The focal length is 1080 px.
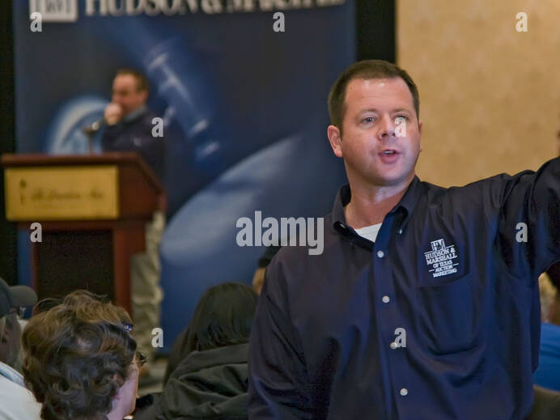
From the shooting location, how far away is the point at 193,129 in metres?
6.51

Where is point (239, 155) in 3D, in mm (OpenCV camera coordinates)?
(-238, -321, 6423)

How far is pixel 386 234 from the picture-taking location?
1.90 m

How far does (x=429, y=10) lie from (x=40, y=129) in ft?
8.28

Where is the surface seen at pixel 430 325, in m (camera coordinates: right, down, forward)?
(0.25, 0.20, 1.82)

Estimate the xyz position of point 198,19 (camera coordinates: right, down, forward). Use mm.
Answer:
(-474, -1107, 6351)

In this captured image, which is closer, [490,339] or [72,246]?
[490,339]

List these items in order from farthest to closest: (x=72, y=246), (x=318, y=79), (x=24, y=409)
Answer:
(x=318, y=79), (x=72, y=246), (x=24, y=409)

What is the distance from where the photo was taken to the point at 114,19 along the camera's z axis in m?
6.32

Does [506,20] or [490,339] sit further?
[506,20]

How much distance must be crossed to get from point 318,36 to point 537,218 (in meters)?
4.46

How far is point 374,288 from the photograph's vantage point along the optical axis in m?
1.85

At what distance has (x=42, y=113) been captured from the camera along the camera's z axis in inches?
248

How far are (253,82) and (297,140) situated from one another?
0.43m

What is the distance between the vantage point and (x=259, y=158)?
20.9 feet

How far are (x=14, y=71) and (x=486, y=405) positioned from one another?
196 inches

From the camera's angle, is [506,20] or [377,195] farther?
[506,20]

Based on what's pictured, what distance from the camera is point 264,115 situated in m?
6.33

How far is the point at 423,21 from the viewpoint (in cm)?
686

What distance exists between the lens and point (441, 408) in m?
1.79

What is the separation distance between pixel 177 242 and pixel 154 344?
2.65ft

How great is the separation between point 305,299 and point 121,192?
3352 mm

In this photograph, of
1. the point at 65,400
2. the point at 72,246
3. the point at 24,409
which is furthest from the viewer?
the point at 72,246
